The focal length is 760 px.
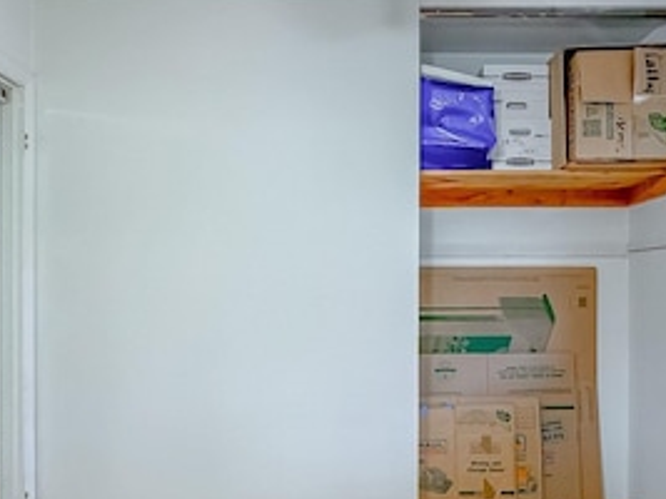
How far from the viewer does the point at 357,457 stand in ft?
9.99

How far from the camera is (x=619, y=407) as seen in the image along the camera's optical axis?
12.5 feet

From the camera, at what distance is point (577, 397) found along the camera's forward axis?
3.73 meters

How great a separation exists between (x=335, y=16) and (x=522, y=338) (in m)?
1.81

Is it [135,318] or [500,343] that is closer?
[135,318]

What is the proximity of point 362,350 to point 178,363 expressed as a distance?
2.46ft

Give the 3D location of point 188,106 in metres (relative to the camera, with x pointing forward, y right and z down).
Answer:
(3.09, -0.59, -0.58)

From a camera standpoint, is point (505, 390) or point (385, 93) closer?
point (385, 93)

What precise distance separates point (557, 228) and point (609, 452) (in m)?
1.16

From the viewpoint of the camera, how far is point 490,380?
12.2ft

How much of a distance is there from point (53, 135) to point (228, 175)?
0.73 m

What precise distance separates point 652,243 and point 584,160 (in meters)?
0.64

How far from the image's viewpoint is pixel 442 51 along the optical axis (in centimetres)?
381

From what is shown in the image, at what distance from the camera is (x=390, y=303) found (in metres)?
3.06

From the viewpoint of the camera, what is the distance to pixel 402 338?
3062mm

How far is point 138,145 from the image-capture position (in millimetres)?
3083

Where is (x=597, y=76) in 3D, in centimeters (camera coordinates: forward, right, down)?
(320, 111, -72)

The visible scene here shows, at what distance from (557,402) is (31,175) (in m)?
2.62

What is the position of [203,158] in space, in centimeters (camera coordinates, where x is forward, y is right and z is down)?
(308, -53, -37)

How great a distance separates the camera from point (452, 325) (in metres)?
3.79

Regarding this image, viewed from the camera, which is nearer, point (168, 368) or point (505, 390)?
point (168, 368)
